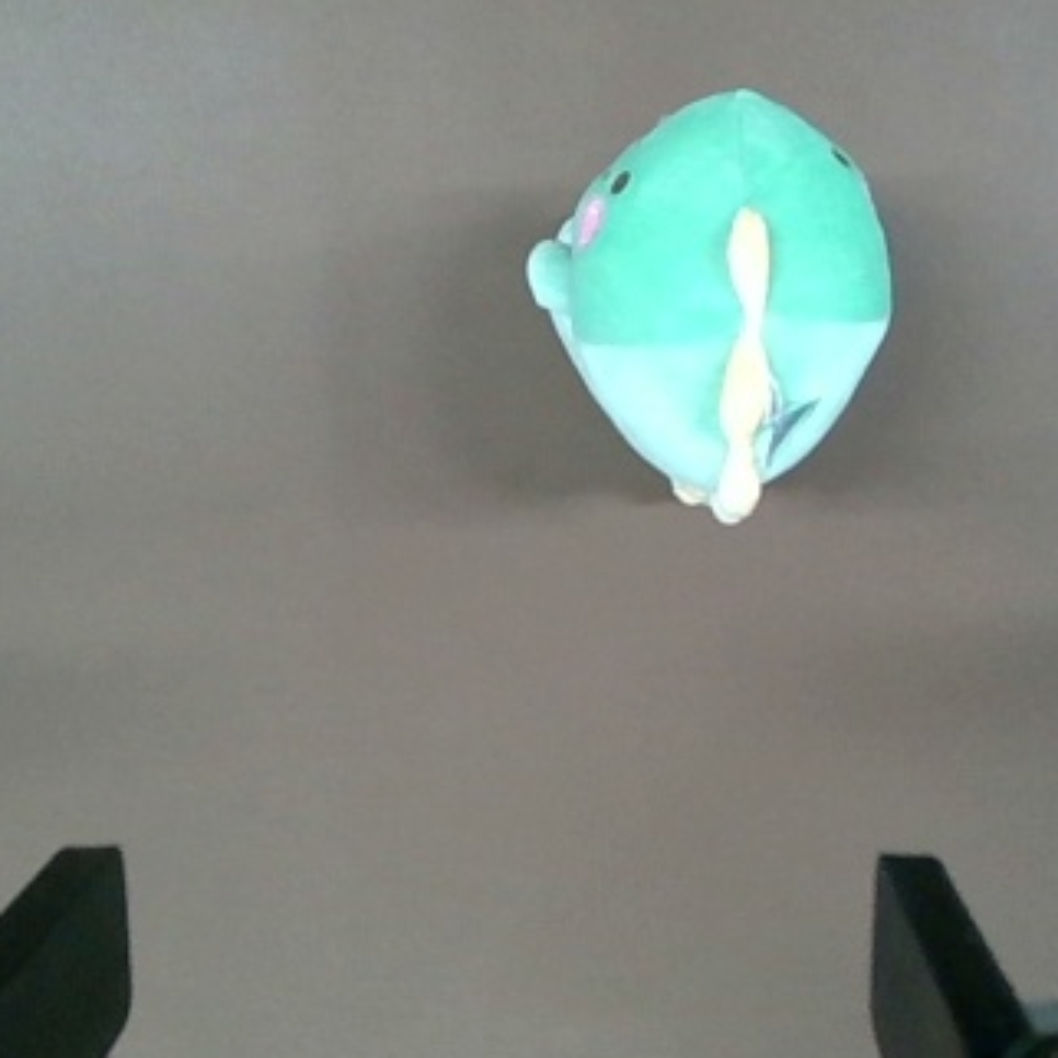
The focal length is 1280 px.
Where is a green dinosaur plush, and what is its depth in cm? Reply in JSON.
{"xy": [714, 287], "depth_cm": 37.5}
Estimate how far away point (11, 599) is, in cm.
57.5
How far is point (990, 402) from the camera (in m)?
0.558
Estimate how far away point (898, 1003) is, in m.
0.142
